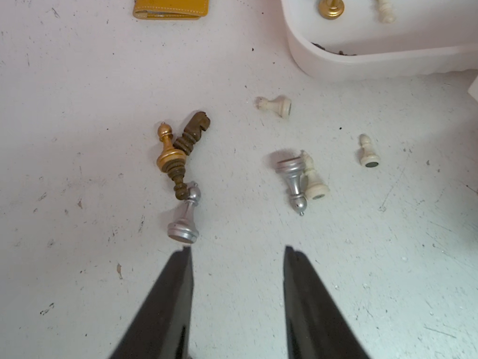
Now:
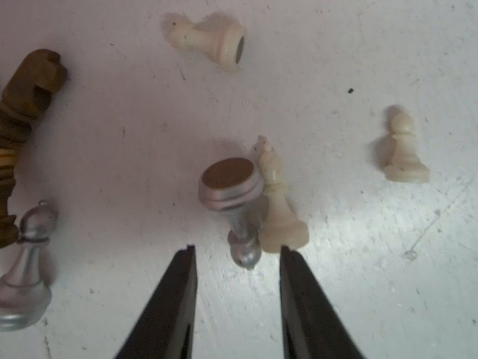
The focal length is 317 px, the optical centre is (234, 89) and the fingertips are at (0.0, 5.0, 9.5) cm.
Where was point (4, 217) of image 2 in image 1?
[182, 183]
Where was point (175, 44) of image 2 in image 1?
[260, 108]
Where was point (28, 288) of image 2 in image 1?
[191, 223]
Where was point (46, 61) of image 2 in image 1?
[203, 115]
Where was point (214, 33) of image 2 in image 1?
[279, 102]
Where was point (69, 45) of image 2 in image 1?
[210, 112]
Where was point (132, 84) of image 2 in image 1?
[239, 127]
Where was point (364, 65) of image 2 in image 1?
[345, 117]
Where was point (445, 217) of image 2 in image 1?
[396, 187]
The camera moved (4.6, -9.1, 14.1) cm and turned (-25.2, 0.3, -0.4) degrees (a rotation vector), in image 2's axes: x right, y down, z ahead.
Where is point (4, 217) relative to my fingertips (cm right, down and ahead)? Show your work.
Same point in image 1: (182, 183)
Lens distortion: small
Corrected for the turn = (182, 183) rotated by (25.2, -0.3, 0.4) degrees = (182, 40)
Disparity in x = 182 − 4 = 178 px
Pixels from centre = 182 − 234 = -52 px
Depth = (focal length × move right − pixels from centre × move ahead) / disparity = (317 × 4.6 − (-52) × 14.1) / 178 = (1458.2 − (-733.2)) / 178 = 2191.4 / 178 = 12.3 cm
Right of the camera ≈ -9.0 cm
Down from the camera ≈ 4.6 cm
From the fingertips = (right, down, depth) − fingertips = (-9.0, 4.6, 12.3) − (0.0, 5.0, 9.5) = (-9.0, -0.4, 2.8) cm
Would closing now pinch that exact spot? no
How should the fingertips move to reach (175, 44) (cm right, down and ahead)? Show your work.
Same point in image 1: (260, 108)
Lens distortion: small
Corrected for the turn = (260, 108) rotated by (25.2, -0.3, 0.4) degrees = (261, -37)
Disparity in x = 261 − 175 = 86 px
Pixels from centre = 261 − 234 = 27 px
Depth = (focal length × move right − pixels from centre × move ahead) / disparity = (317 × 4.6 − 27 × 14.1) / 86 = (1458.2 − 380.7) / 86 = 1077.5 / 86 = 12.5 cm
Right of the camera = (x − centre x) × depth / focal length = (175 − 234) × 12.5 / 317 = -2.3 cm
Down from the camera = (y − centre y) × depth / focal length = (44 − 89) × 12.5 / 317 = -1.8 cm
From the fingertips = (right, down, depth) − fingertips = (-2.3, -1.8, 12.5) − (0.0, 5.0, 9.5) = (-2.3, -6.8, 3.0) cm
Would closing now pinch that exact spot? no
